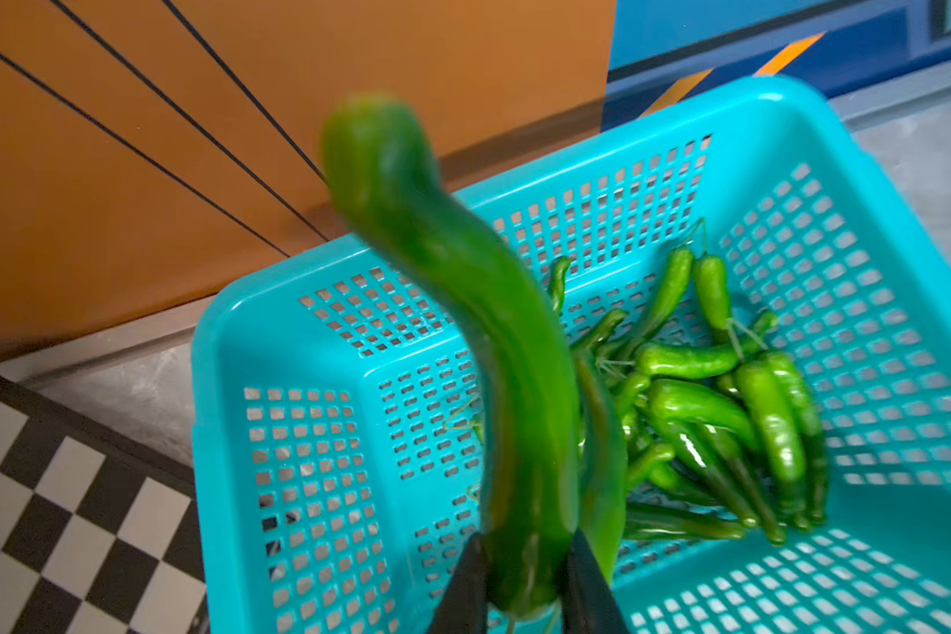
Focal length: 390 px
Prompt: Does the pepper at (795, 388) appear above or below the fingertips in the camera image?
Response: Above

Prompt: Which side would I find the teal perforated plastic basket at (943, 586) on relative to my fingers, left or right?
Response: Right

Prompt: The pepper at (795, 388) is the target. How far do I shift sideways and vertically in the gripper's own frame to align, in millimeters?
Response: 161 mm right, 49 mm down

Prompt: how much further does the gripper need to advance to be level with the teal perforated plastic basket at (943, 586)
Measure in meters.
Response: 0.046 m

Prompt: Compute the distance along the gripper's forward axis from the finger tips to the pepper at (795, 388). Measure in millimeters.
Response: 134 mm

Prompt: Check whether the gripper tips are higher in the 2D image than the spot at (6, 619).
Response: Yes

